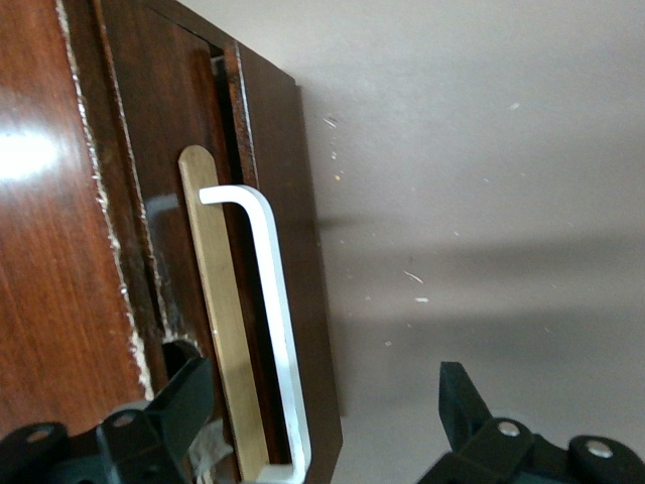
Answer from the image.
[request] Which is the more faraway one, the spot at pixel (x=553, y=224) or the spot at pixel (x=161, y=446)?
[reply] The spot at pixel (x=553, y=224)
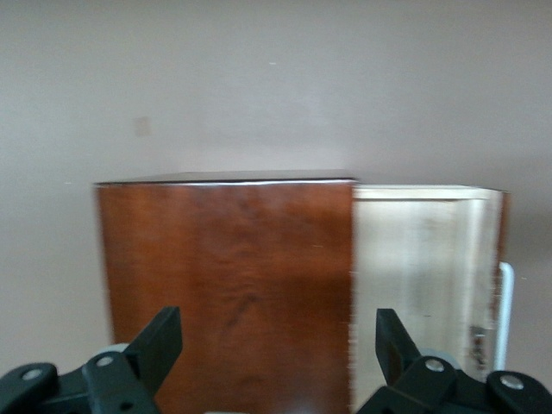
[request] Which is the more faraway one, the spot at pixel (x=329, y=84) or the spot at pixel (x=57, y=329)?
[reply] The spot at pixel (x=57, y=329)
